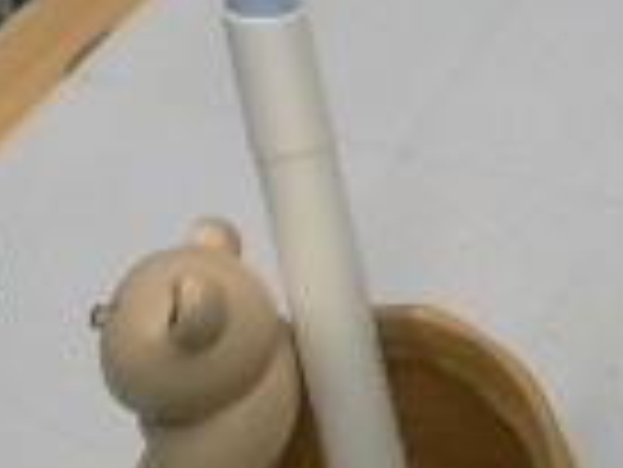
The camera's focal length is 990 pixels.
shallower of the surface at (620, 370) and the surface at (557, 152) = the surface at (620, 370)
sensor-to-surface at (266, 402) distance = 146 mm
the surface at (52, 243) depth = 312 mm
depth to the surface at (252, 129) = 146 mm
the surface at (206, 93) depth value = 341 mm
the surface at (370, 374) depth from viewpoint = 149 mm
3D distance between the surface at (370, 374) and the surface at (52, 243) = 188 mm
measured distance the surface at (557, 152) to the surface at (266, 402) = 157 mm
